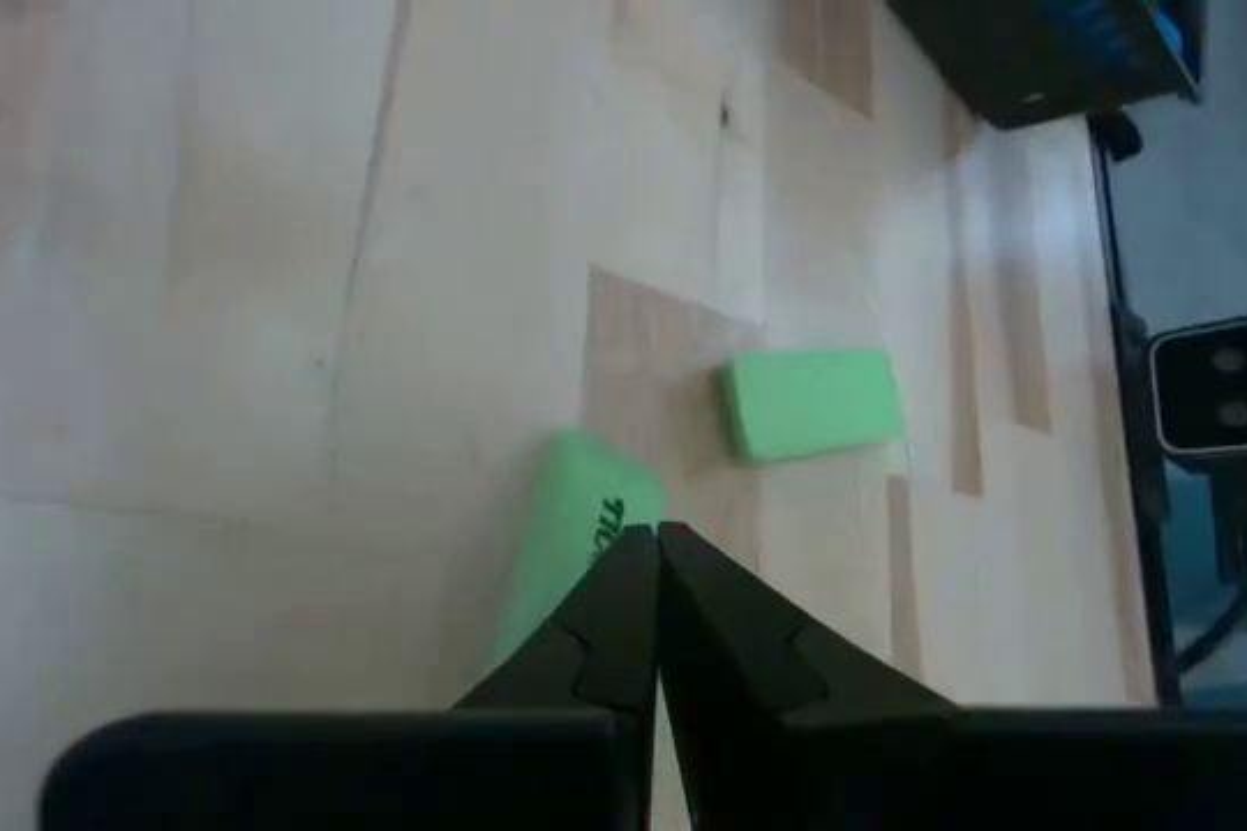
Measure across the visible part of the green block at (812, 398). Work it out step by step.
Actual size ≈ 2.1 cm
Opposite edges: (805, 352), (821, 450)
Size in pixels = √((821 − 805)² + (450 − 352)²) = 99 px
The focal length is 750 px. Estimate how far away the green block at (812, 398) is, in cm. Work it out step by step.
Distance from the camera = focal length × actual size ÷ size in pixels = 750 × 2.1 ÷ 99 = 15.9 cm
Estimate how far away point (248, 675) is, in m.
0.099
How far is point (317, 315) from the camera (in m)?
0.112
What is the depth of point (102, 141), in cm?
10.0
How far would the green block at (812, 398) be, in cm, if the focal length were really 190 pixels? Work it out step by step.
Distance from the camera = focal length × actual size ÷ size in pixels = 190 × 2.1 ÷ 99 = 4.0 cm
